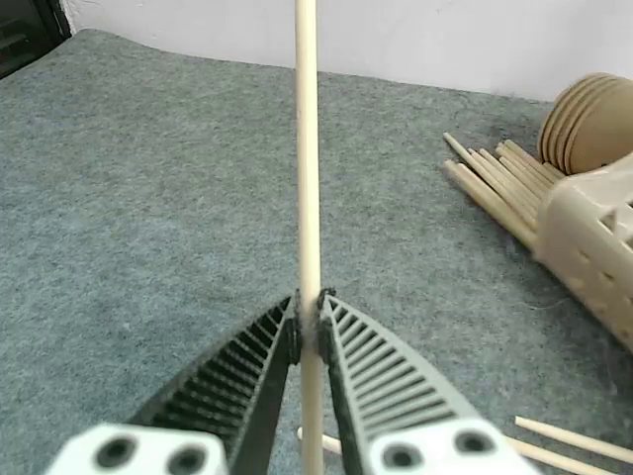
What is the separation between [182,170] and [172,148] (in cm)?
3.4

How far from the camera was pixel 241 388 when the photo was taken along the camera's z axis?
94 mm

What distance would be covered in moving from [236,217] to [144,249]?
0.07 metres

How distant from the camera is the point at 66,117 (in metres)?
0.42

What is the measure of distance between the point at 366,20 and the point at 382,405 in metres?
0.42

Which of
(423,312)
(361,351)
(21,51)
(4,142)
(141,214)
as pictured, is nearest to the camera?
(361,351)

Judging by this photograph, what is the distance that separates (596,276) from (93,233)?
31.4 cm

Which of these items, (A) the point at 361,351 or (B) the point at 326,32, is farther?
(B) the point at 326,32

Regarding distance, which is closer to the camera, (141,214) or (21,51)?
(141,214)

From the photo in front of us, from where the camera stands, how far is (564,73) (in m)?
0.41

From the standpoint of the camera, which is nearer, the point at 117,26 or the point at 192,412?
the point at 192,412

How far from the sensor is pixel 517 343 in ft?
0.82

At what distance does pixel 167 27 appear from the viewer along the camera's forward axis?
0.51 metres

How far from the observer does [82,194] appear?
0.34 meters

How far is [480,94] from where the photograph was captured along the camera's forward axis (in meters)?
0.44

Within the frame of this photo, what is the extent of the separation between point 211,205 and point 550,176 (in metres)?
0.26

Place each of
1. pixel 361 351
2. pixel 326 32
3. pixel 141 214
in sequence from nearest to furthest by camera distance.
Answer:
pixel 361 351, pixel 141 214, pixel 326 32

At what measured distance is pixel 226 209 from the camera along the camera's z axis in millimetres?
330

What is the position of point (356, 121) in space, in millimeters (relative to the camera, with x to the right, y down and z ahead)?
(37, -106, 408)

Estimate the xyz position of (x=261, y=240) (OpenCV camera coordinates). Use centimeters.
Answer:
(-3.8, 0.2, 30.6)

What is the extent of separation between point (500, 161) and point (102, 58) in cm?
43.6

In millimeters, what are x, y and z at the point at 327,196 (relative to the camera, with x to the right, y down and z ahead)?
(9, -31, 337)

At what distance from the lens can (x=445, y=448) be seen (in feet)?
0.24
